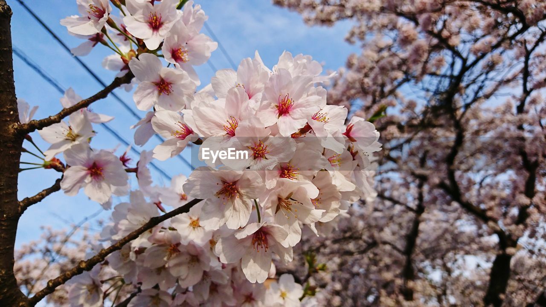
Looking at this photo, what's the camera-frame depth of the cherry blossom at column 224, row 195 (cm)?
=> Around 19.6 centimeters.
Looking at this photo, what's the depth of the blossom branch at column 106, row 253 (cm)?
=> Around 22.0 centimeters.
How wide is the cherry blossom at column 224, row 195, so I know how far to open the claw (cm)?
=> About 3.4 centimeters across.
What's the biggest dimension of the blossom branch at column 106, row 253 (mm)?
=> I make the blossom branch at column 106, row 253 about 105 millimeters.
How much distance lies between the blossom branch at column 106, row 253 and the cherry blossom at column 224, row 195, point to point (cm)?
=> Estimated: 7.8 centimeters.
